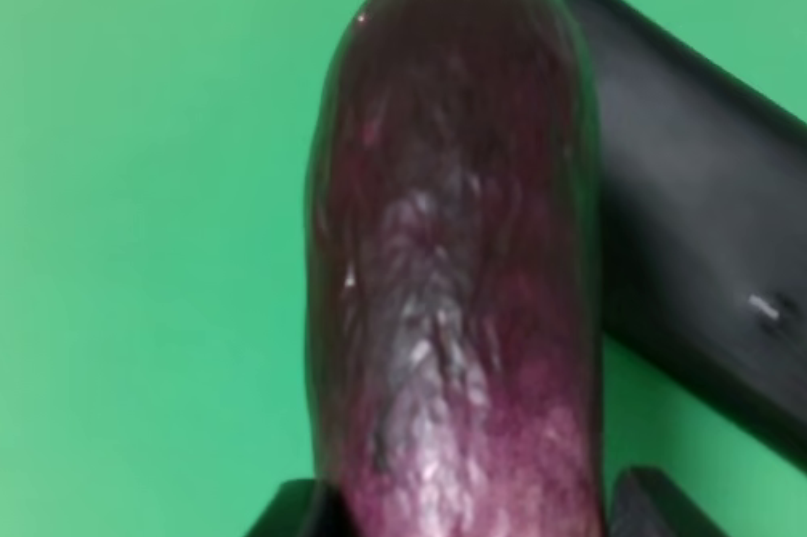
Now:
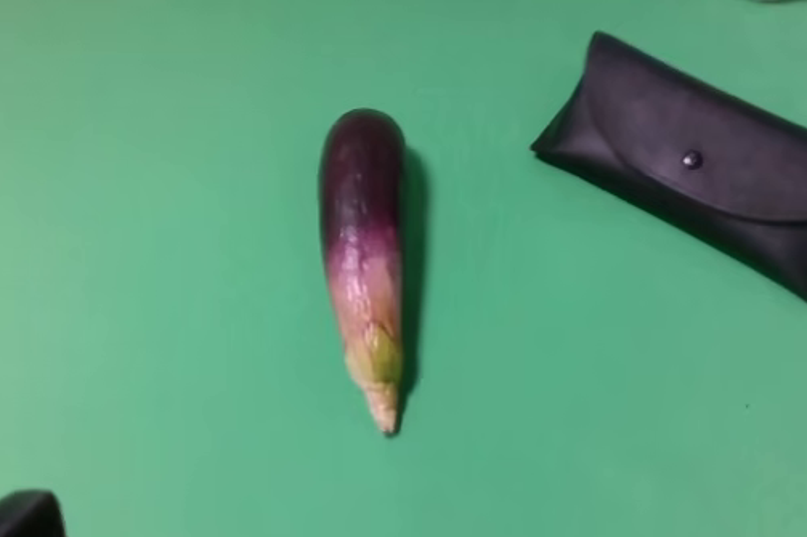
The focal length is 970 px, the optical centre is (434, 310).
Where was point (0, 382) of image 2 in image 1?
out of view
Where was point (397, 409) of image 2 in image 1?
out of view
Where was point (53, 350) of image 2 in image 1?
out of view
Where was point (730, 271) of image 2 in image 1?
out of view
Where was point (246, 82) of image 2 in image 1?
out of view
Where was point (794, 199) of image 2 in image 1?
out of view
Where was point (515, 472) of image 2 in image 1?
out of view
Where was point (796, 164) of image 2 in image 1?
out of view
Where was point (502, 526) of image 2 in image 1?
out of view
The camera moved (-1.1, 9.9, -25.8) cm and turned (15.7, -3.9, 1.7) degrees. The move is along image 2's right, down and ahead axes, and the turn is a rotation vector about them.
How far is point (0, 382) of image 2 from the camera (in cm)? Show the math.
Same point in image 1: out of view, so can't triangulate
Estimated depth ≈ 41.7 cm
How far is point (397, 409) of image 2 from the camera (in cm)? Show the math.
Same point in image 1: out of view, so can't triangulate
Estimated depth ≈ 40.7 cm
